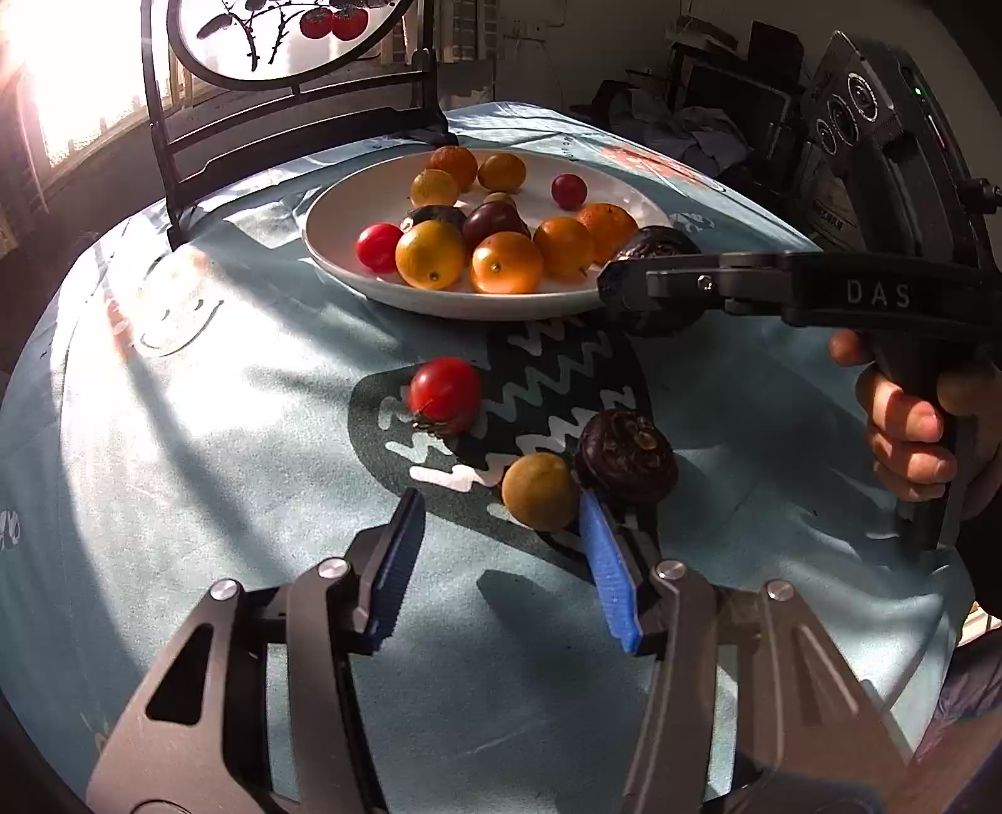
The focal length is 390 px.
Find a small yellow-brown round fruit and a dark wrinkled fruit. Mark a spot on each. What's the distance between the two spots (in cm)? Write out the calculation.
Small yellow-brown round fruit: at (540, 492), depth ≈ 12.7 cm
Dark wrinkled fruit: at (626, 456), depth ≈ 13.4 cm
Gap in the image plane ≈ 3.4 cm
Depth gap = 13.4 - 12.7 = 0.7 cm
Straight-line distance = √(gap in the image plane² + depth gap²) = √(3.4² + 0.7²) = 3.5 cm
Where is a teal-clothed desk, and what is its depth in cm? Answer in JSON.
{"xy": [187, 475], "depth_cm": 13.3}
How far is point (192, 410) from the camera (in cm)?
15.5
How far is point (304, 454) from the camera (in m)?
0.149
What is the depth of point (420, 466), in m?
0.151
